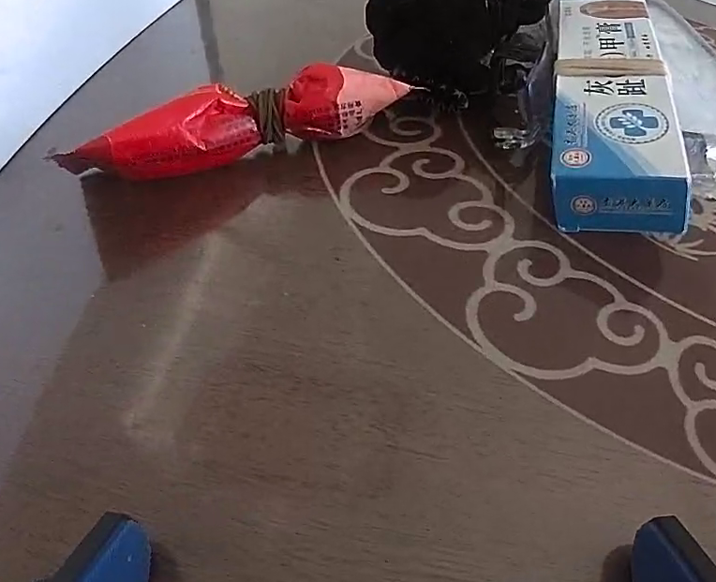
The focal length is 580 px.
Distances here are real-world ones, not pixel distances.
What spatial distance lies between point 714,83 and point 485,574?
23.8 centimetres

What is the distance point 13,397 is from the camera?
13.9cm

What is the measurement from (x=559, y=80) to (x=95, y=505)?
19.6 cm

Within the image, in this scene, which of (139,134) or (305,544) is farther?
(139,134)

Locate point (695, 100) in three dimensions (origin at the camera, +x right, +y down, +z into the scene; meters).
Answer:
(0.140, -0.085, 0.205)

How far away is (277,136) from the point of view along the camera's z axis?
0.639ft

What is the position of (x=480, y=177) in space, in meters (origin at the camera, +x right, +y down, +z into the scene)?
(0.041, -0.039, 0.190)

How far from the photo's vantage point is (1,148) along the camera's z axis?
212mm

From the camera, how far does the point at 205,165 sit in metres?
0.19

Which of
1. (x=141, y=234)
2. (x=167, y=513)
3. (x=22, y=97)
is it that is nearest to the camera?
(x=167, y=513)

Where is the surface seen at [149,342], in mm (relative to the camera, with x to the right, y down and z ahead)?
(-57, 13, 149)

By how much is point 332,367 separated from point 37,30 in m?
0.21

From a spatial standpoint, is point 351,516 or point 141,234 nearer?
point 351,516

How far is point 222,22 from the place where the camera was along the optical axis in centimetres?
30.0

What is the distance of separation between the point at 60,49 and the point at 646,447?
287 millimetres

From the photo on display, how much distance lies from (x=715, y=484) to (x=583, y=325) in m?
0.06

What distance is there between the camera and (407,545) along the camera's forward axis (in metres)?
0.11

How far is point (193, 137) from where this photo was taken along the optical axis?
7.08 inches

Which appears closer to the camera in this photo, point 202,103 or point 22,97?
point 202,103

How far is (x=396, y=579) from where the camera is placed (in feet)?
0.35

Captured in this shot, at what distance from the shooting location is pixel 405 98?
0.23 meters

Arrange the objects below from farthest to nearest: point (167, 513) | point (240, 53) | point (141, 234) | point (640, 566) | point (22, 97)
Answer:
point (240, 53), point (22, 97), point (141, 234), point (167, 513), point (640, 566)
